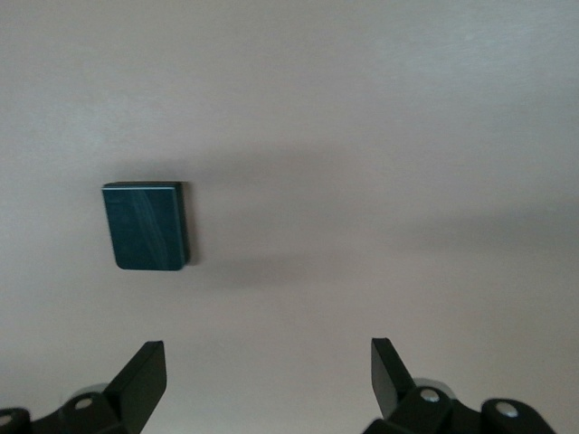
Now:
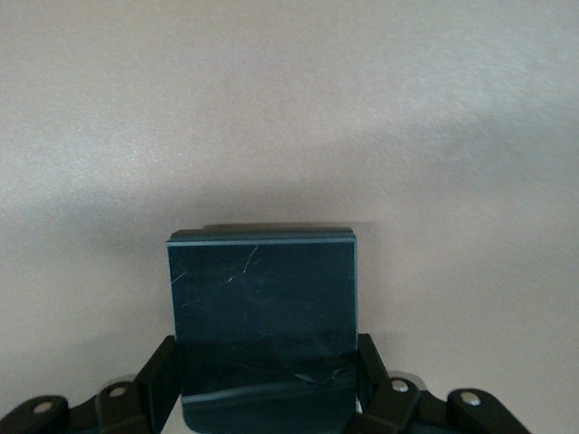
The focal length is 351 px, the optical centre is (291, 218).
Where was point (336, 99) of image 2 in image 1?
[178, 121]
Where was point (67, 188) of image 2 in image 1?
[63, 159]
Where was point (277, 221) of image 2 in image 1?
[157, 177]
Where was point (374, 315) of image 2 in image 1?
[205, 223]
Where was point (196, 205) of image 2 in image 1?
[121, 169]
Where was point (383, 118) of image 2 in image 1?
[200, 131]
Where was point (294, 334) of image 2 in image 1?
[158, 227]
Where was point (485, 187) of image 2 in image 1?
[249, 164]
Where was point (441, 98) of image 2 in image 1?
[225, 121]
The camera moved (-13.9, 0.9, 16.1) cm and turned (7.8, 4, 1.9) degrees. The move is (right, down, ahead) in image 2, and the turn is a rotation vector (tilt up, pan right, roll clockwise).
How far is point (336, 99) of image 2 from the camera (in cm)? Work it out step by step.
In image 1: (178, 121)
Lens distortion: small
Without the rotation = (178, 121) rotated by (-7.8, -4, -1.9) degrees = (151, 173)
Shift in x = 151 - 336 = -185 px
Pixels from centre = 151 - 291 = -140 px
Depth = (focal length * move right - pixels from centre * move ahead) / shift = (351 * (-13.9) - (-140) * 16.1) / (-185) = (-4878.9 - (-2254)) / (-185) = -2624.9 / (-185) = 14.2 cm
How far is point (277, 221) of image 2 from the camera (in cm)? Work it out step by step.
In image 1: (157, 177)
Lens distortion: small
Without the rotation = (157, 177) rotated by (-7.8, -4, -1.9) degrees = (128, 229)
Shift in x = 128 - 277 = -149 px
Pixels from centre = 128 - 291 = -163 px
Depth = (focal length * move right - pixels from centre * move ahead) / shift = (351 * (-13.9) - (-163) * 16.1) / (-149) = (-4878.9 - (-2624.3)) / (-149) = -2254.6 / (-149) = 15.1 cm
